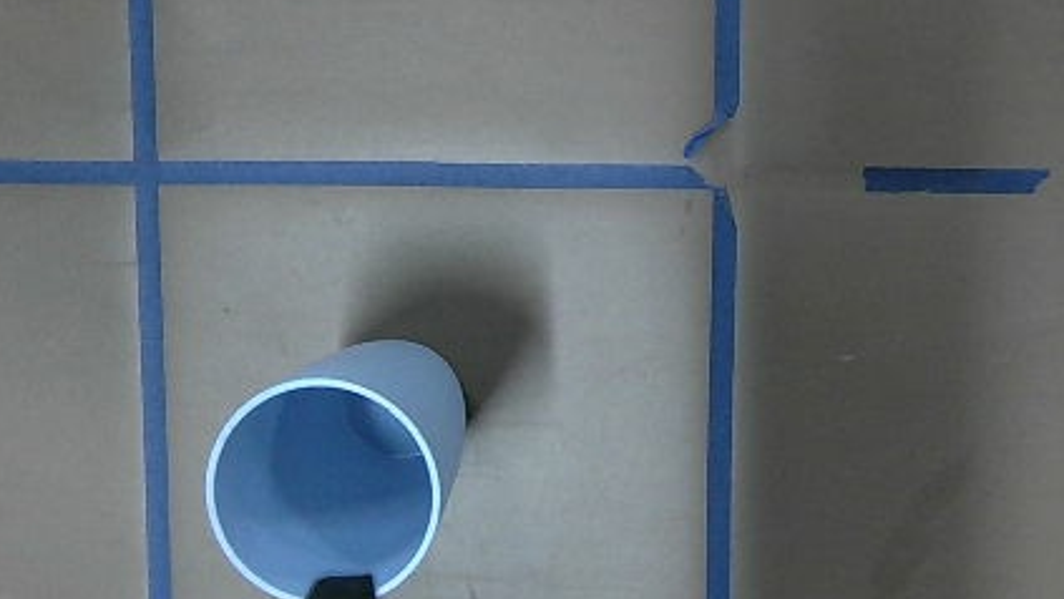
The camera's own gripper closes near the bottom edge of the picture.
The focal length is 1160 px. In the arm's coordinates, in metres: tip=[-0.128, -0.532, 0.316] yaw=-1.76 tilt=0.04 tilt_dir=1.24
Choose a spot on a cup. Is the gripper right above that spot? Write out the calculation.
Cup: at (333, 464)
Where the gripper would land: (713, 228)
Offset right in the picture ≈ -0.153 m
Offset up in the picture ≈ -0.090 m
Picture right, in the arm's axes = (cos(yaw), sin(yaw)) = (cos(-1.76), sin(-1.76)) = (-0.188, -0.982)
Picture up, in the arm's axes = (-sin(yaw), cos(yaw)) = (0.982, -0.188)
Move = offset right × picture right + offset up × picture up = -0.153 × (-0.188, -0.982) + (-0.090) × (0.982, -0.188) = (-0.060, 0.167) m
New position = tip + move = (-0.128, -0.532) + (-0.060, 0.167) = (-0.188, -0.365) m
Distance to move = √((-0.060)² + 0.167²) = 0.177 m
Lined up (within 0.02 m)? 0.177 ≥ 0.02, so no
